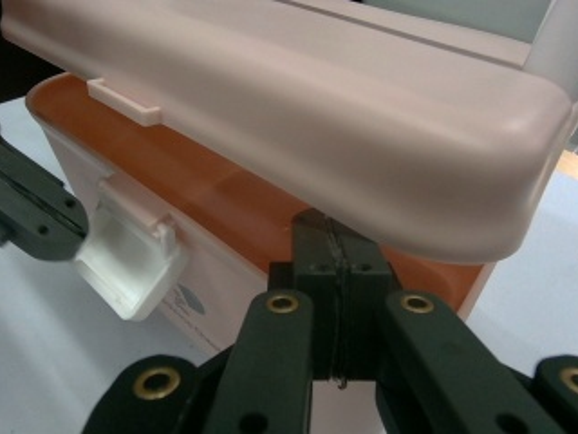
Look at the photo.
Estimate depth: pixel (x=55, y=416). 0.206 m
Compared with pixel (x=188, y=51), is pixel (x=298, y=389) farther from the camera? No
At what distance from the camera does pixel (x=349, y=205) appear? 0.080 m
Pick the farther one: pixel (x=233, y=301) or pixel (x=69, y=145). Pixel (x=69, y=145)
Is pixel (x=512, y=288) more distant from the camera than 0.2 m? Yes
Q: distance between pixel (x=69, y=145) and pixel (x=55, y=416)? 0.142 m
